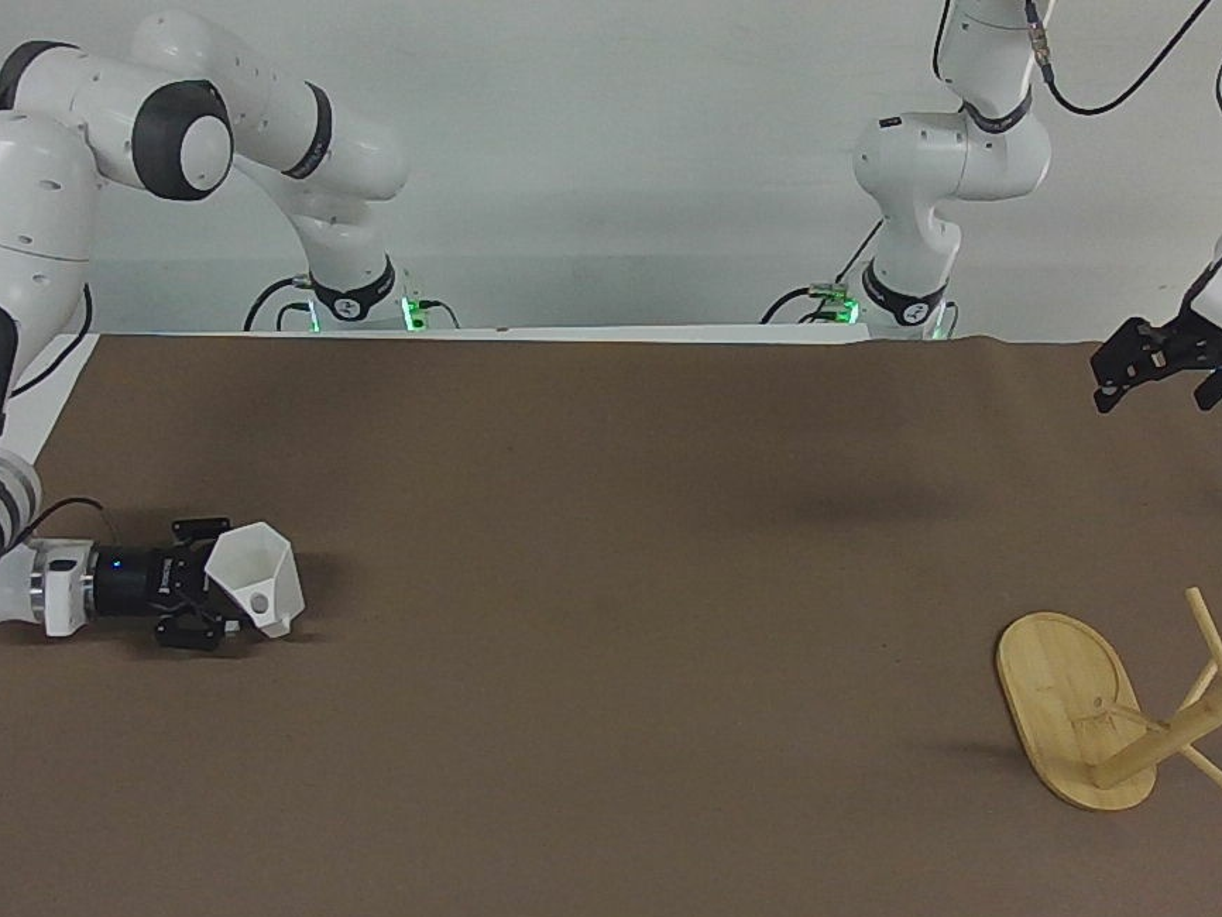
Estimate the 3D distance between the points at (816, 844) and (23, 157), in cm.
93.2
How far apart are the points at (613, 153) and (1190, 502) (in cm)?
116.1
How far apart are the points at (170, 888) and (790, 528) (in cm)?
75.5
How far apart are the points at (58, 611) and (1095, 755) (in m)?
1.030
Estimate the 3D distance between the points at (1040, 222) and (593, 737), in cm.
156.7
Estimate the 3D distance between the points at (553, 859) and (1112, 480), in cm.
83.6
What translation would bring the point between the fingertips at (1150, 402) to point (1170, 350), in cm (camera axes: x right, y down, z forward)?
-3.6, -3.1, -8.4
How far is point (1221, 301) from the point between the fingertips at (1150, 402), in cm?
20.7
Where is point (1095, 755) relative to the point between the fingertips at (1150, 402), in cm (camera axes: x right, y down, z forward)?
1.6, 34.5, 11.7
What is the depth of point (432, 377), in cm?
120.4
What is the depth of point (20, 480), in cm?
83.9
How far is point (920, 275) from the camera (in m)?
1.247
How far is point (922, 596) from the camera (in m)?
1.008
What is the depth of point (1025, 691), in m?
0.924
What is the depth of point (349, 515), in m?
1.062
